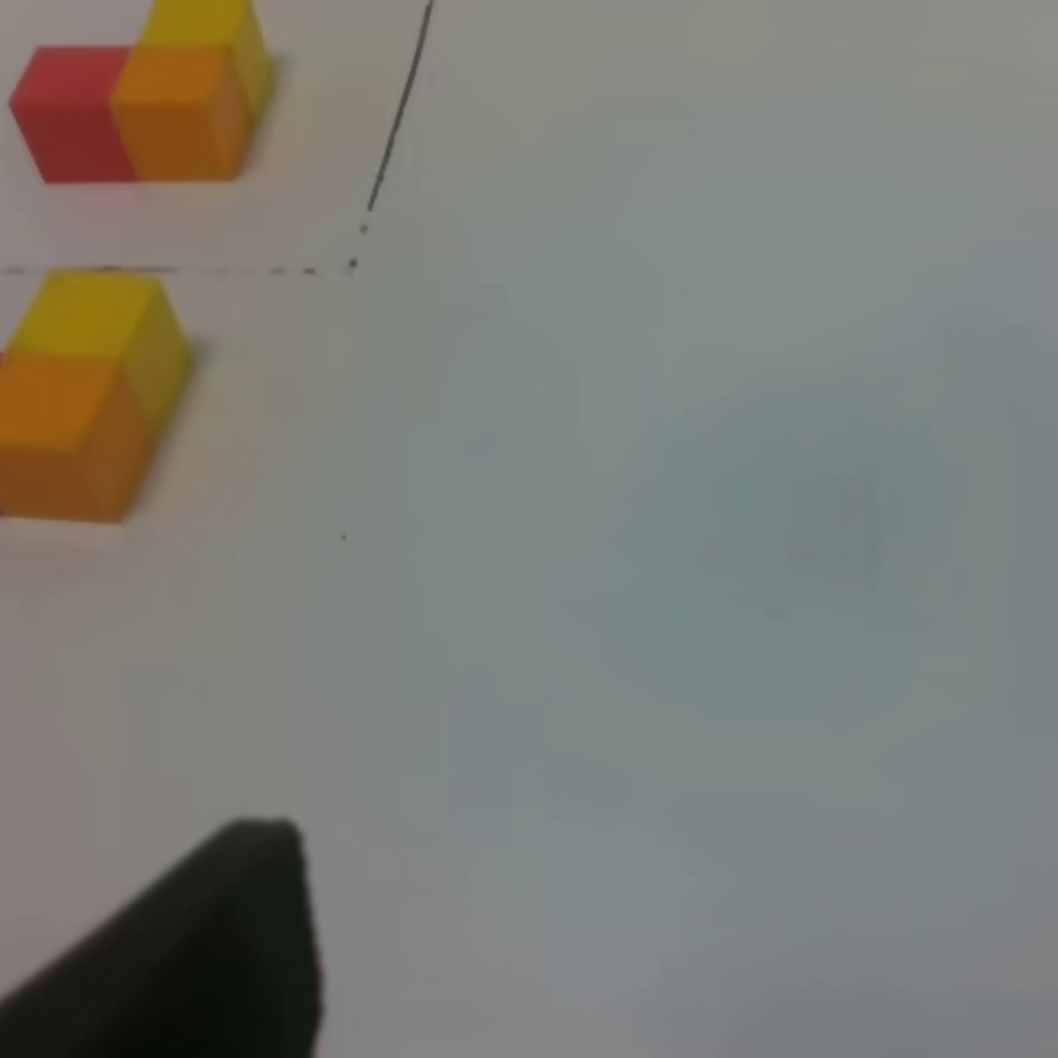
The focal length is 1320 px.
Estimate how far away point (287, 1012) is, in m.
0.111
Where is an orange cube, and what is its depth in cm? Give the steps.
Location: (71, 430)
Edge pixels: (62, 519), (69, 363)
Apparent span = sqrt((69 - 62)^2 + (519 - 363)^2) = 156 px
True span: about 5.2 cm
Depth = focal length * true span / apparent span = 1320 * 5.2 / 156 = 44.0 cm
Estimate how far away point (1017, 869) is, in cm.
36.9
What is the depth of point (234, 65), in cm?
55.3
